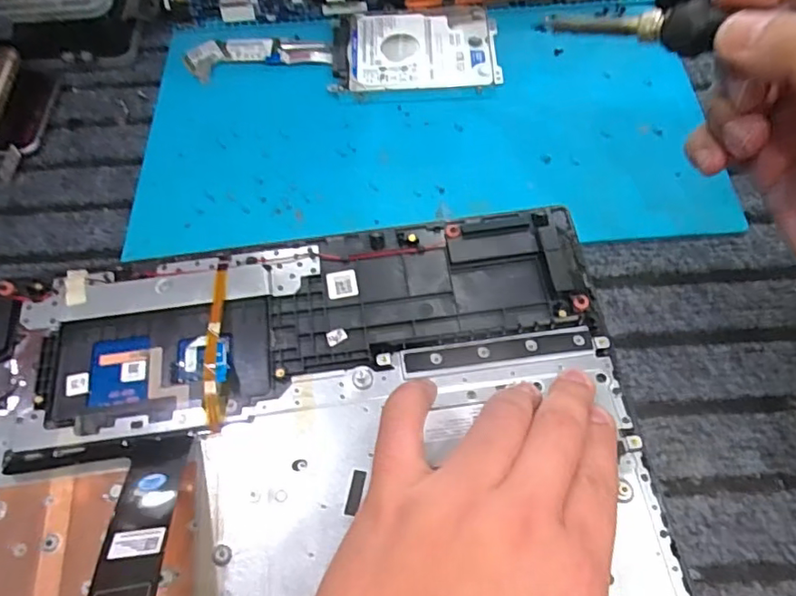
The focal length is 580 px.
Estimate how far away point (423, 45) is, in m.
0.38
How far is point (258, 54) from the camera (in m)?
0.39
